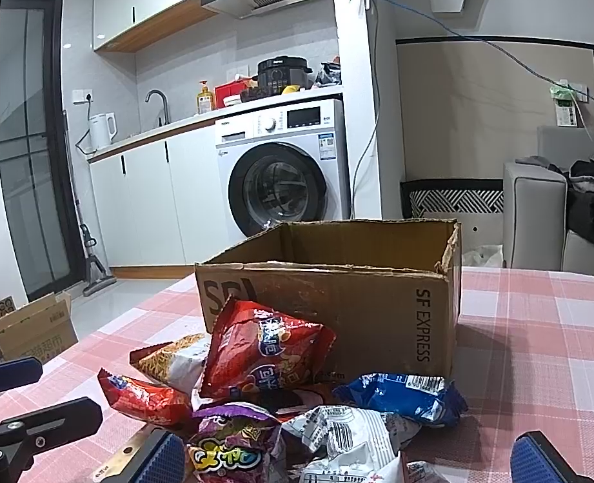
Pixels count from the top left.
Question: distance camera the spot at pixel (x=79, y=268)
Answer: 2.866 meters

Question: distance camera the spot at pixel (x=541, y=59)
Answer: 2.033 meters

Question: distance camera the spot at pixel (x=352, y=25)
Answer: 1.653 meters

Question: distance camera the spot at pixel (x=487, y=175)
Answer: 2.366 meters

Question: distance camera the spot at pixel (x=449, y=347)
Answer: 0.277 meters

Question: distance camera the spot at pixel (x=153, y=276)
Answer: 2.885 meters

